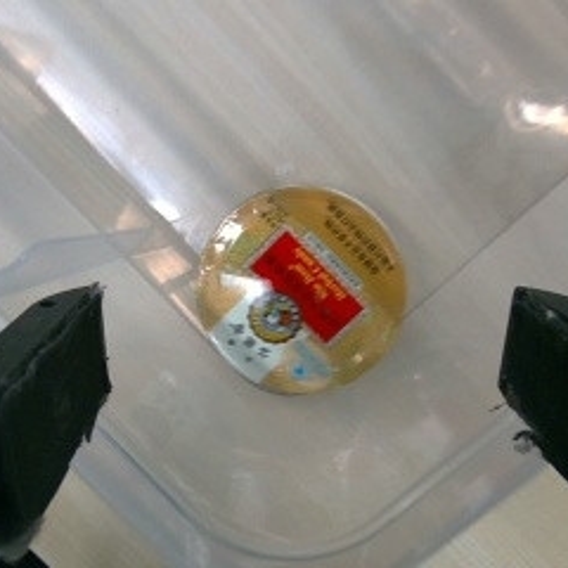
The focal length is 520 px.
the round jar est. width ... 6.7 centimeters
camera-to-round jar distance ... 16.6 centimeters
